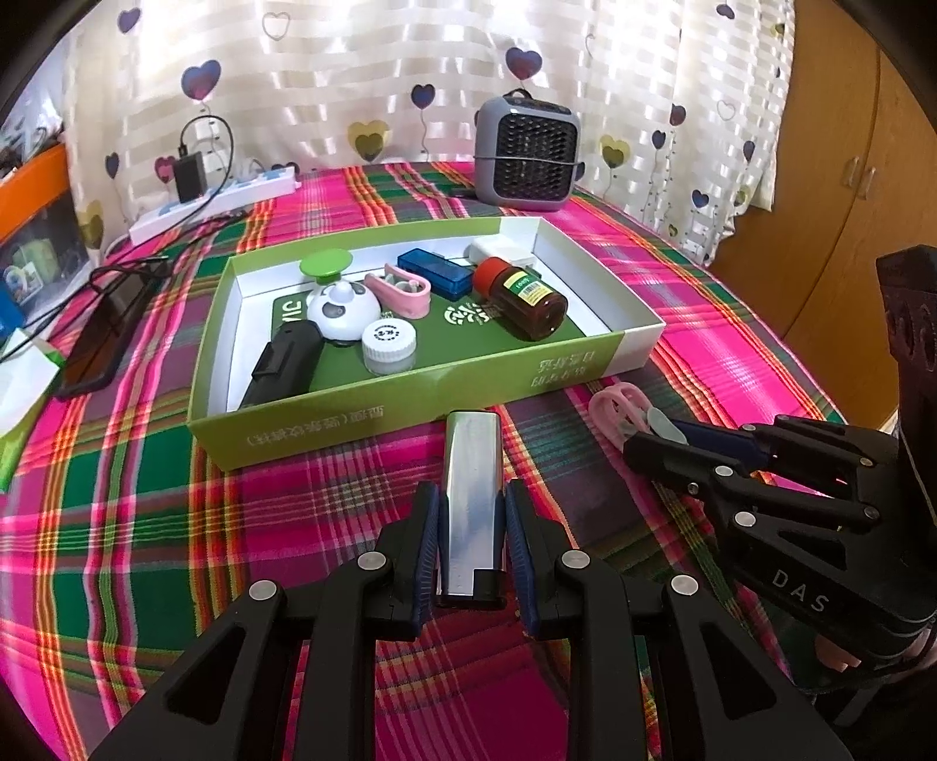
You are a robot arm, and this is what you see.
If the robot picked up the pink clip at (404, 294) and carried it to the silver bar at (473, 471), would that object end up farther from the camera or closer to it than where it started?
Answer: Closer
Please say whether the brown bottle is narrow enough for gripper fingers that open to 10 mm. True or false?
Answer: False
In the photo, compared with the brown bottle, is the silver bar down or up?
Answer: Down
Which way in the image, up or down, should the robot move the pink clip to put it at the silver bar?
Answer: Down
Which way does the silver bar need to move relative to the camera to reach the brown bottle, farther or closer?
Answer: Farther
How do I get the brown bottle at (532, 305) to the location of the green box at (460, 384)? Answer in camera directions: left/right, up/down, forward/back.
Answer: Left: 37 mm; down: 44 mm; back: 37 mm
